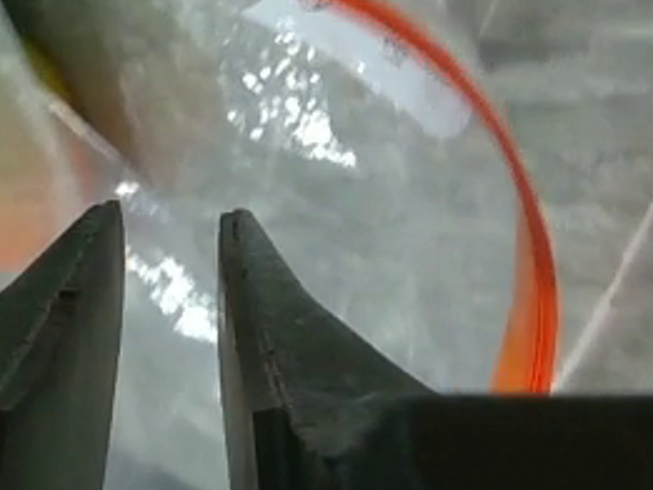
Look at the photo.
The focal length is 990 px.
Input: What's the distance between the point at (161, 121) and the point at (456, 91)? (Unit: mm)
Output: 87 millimetres
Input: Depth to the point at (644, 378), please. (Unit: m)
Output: 0.217 metres
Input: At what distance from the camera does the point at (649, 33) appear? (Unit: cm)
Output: 16.4 centimetres
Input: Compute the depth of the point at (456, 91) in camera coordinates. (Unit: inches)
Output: 7.5 inches
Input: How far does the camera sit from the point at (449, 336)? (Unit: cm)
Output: 24.2 centimetres
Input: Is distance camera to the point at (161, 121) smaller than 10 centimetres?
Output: no
